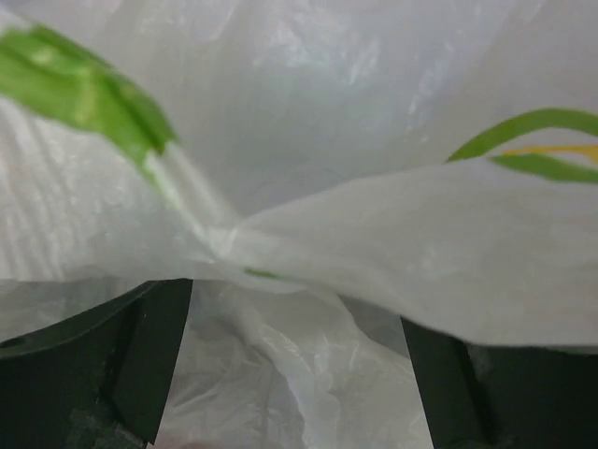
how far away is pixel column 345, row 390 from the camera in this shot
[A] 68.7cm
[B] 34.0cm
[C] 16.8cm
C
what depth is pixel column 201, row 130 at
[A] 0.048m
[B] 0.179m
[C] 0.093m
B
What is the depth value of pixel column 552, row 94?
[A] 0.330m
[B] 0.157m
B
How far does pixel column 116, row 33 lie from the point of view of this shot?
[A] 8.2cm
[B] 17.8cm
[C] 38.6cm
B
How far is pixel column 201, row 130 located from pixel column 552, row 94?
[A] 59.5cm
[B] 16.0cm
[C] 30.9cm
B
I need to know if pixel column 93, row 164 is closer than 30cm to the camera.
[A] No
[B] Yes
B
